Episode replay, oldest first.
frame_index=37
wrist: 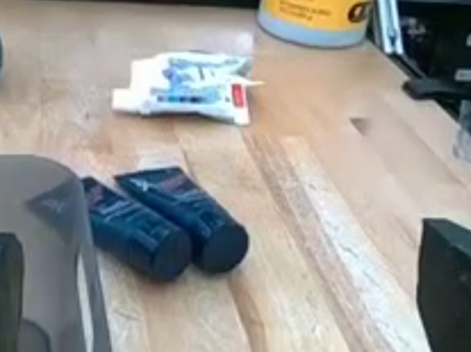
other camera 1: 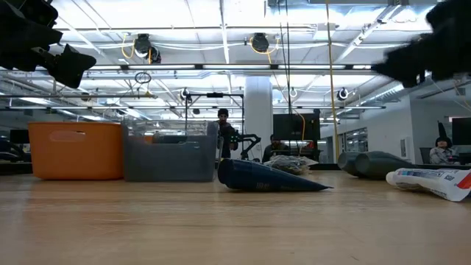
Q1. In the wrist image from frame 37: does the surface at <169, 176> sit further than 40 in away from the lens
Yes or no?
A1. no

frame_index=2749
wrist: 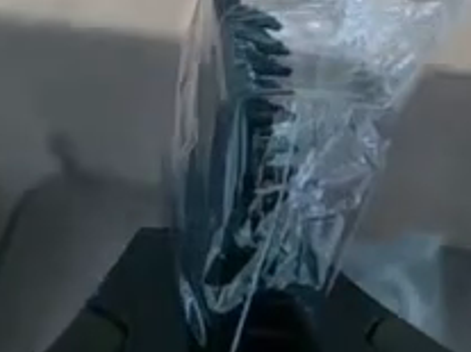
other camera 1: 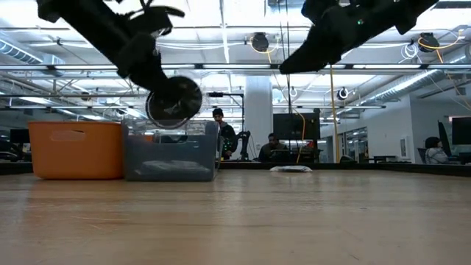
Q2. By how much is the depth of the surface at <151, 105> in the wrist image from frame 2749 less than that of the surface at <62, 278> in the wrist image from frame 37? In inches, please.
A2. 3.9

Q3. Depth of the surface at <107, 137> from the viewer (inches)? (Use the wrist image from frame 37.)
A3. 19.5

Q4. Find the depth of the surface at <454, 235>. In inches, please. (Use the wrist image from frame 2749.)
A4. 9.3

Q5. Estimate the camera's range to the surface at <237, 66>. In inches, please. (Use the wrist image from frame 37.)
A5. 22.9

